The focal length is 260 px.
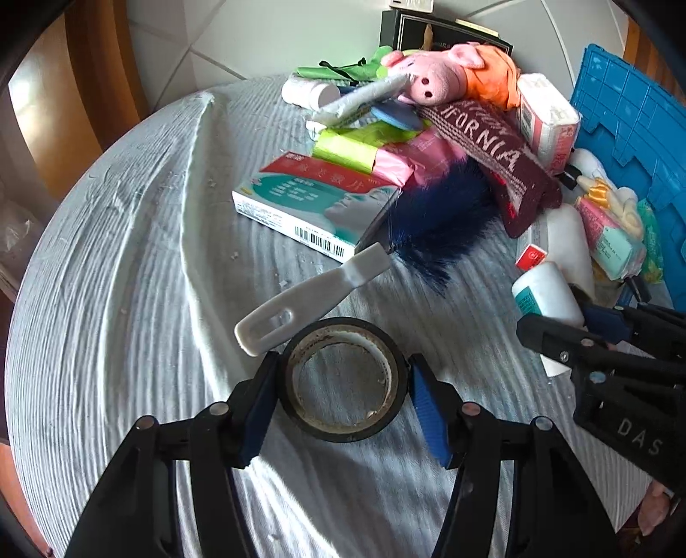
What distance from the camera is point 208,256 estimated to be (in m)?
0.163

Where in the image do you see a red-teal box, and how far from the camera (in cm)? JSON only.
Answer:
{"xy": [308, 201], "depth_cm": 16.8}

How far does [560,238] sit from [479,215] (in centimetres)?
7.4

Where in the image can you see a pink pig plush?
[450, 71]

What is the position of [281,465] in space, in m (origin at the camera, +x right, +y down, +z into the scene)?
(-0.029, 0.083, 0.103)

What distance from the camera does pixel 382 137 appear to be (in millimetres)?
192

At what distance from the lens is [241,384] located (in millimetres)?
92

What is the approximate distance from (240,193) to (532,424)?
0.208 metres

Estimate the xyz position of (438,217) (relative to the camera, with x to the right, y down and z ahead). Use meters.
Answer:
(0.064, -0.048, 0.161)

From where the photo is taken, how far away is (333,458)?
10.7 centimetres

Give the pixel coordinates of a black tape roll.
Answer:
(343, 423)

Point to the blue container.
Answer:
[634, 128]

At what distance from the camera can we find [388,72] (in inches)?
8.69

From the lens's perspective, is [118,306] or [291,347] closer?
[291,347]

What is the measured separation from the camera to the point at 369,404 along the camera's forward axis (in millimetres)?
122

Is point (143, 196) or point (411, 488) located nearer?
point (411, 488)

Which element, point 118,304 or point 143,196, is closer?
point 118,304

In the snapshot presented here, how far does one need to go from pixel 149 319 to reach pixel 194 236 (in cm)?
6.7

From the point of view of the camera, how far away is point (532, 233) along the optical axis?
15.8cm

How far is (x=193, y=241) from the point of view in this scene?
163 mm

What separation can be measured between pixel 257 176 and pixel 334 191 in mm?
62
